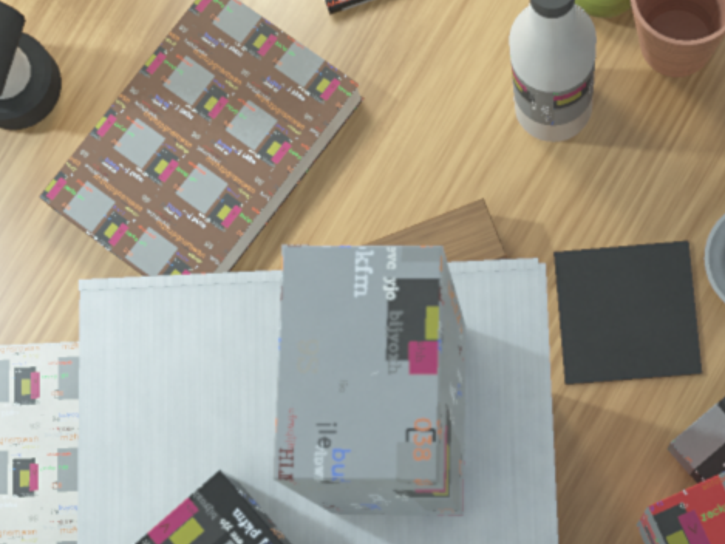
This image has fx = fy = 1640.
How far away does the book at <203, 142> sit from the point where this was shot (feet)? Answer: 4.1 feet
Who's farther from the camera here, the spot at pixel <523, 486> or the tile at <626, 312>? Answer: the tile at <626, 312>
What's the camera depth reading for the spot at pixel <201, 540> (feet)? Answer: 2.5 feet
